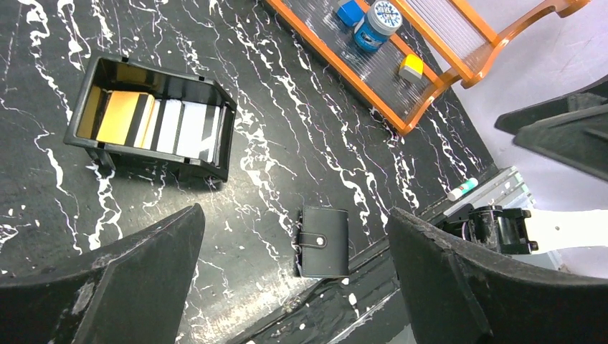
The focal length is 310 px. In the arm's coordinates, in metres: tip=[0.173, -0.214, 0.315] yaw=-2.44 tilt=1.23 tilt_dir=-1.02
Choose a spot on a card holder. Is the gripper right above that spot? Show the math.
Card holder: pixel (323, 234)
Spot straight below the gripper: (208, 254)
Error right in the image ≈ 0.163 m
Error up in the image ≈ 0.033 m
Image right, in the arm's axes = (cos(yaw), sin(yaw)) = (cos(-2.44), sin(-2.44)) = (-0.764, -0.645)
Image up, in the arm's axes = (-sin(yaw), cos(yaw)) = (0.645, -0.764)
Move = error right × image right + error up × image up = 0.163 × (-0.764, -0.645) + 0.033 × (0.645, -0.764) = (-0.103, -0.130) m
Goal = tip + move = (0.173, -0.214) + (-0.103, -0.130) = (0.070, -0.344) m
Length of the move = √((-0.103)² + (-0.130)²) = 0.166 m
Lined up (within 0.02 m)? 0.166 ≥ 0.02, so no
